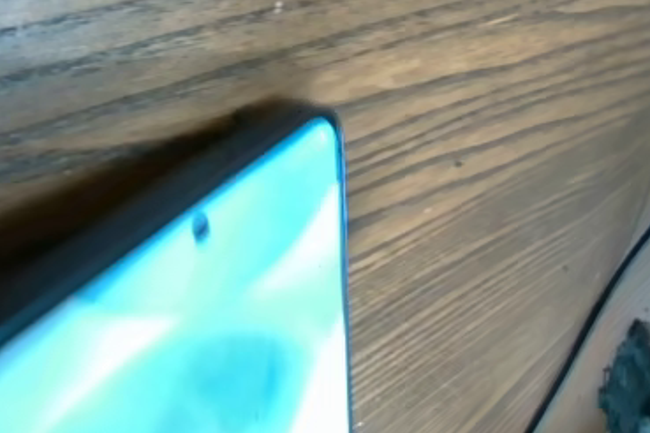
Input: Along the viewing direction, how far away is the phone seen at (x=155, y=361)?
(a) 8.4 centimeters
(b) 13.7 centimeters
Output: (a) 8.4 centimeters
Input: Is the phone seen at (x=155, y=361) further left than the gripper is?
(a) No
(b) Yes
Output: (b) Yes
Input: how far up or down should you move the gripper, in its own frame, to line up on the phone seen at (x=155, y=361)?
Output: 0.9 centimeters up
